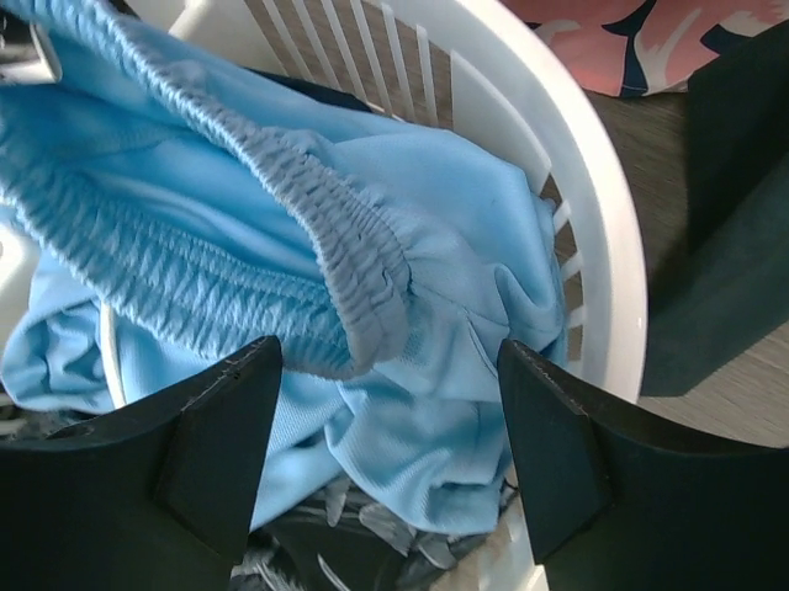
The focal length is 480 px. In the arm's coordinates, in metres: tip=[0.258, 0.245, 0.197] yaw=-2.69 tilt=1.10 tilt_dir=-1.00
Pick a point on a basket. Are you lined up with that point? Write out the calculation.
Basket: pixel (453, 64)
Going straight down, the gripper lands at: (410, 362)
Offset right in the image: about 0.017 m
Offset up in the image: about 0.138 m
Image right, in the arm's axes = (cos(yaw), sin(yaw)) = (cos(-2.69), sin(-2.69)) = (-0.900, -0.436)
Image up, in the arm's axes = (-sin(yaw), cos(yaw)) = (0.436, -0.900)
Move = offset right * image right + offset up * image up = 0.017 * (-0.900, -0.436) + 0.138 * (0.436, -0.900) = (0.045, -0.132) m
Goal = tip + move = (0.258, 0.245) + (0.045, -0.132) = (0.303, 0.113) m
Distance to move = sqrt(0.045^2 + (-0.132)^2) = 0.139 m
Lined up (within 0.02 m)? 0.139 >= 0.02, so no
